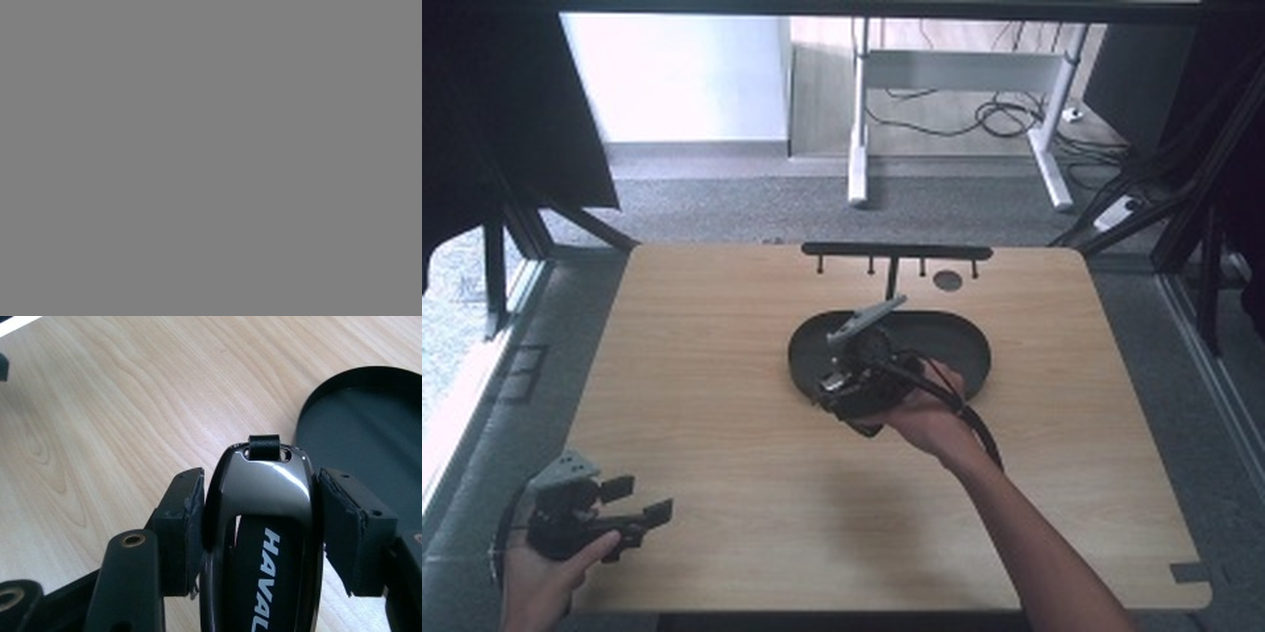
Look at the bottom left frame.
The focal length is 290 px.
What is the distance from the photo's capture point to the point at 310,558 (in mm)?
84

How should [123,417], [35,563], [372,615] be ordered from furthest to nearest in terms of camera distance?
[123,417], [35,563], [372,615]

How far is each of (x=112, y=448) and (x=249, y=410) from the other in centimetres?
13.6

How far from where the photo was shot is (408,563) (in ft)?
0.190

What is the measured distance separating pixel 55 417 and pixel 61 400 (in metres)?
0.021

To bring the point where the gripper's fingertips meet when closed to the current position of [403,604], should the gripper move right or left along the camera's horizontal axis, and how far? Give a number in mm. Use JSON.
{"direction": "right", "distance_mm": 24}

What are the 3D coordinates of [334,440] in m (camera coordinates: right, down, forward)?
(0.115, -0.031, 0.257)

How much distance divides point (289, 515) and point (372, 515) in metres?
0.024

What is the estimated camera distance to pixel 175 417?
284mm

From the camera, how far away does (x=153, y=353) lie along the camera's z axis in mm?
317

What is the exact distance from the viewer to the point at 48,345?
33.6cm

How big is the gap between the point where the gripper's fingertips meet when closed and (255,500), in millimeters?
25

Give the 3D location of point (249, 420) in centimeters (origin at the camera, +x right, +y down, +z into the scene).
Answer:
(3.8, -5.2, 27.4)

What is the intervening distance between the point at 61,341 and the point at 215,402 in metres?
0.196

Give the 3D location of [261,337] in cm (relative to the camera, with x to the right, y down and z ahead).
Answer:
(5.6, -15.0, 31.0)

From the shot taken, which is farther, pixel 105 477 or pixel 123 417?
pixel 123 417

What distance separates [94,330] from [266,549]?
34.7cm

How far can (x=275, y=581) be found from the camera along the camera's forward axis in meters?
0.084

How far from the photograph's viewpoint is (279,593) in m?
0.084

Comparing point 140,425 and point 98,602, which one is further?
point 140,425

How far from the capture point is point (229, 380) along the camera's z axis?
0.294 m

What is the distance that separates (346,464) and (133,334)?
26.9 centimetres

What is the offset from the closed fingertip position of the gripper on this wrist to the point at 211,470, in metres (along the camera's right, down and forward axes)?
(-0.018, -0.011, 0.149)

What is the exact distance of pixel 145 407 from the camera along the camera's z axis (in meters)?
0.293

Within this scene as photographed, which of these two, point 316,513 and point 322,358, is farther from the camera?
point 322,358

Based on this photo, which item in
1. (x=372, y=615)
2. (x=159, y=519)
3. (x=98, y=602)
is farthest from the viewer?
(x=372, y=615)

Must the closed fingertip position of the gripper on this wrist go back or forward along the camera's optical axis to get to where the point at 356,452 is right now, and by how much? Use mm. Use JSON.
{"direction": "forward", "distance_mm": 140}
